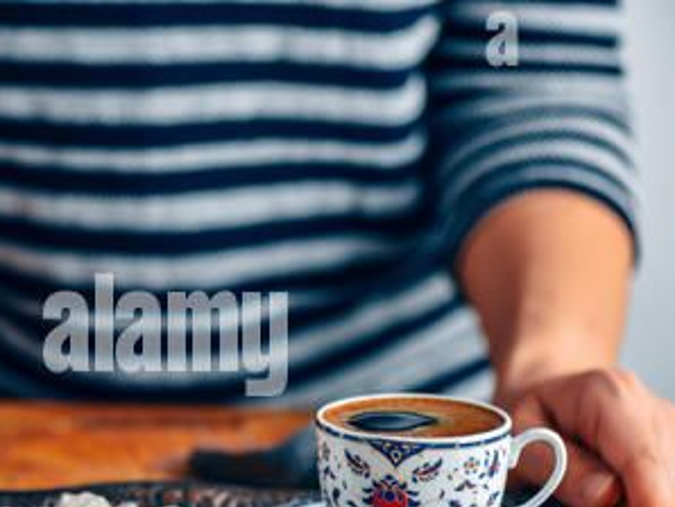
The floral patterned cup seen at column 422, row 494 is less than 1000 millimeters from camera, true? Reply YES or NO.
YES
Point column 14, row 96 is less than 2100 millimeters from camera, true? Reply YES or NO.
YES
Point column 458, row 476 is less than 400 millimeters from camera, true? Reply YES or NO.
NO
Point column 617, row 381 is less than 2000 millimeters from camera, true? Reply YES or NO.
YES
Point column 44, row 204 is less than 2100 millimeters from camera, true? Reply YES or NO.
YES
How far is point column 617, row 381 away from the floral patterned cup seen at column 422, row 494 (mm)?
133
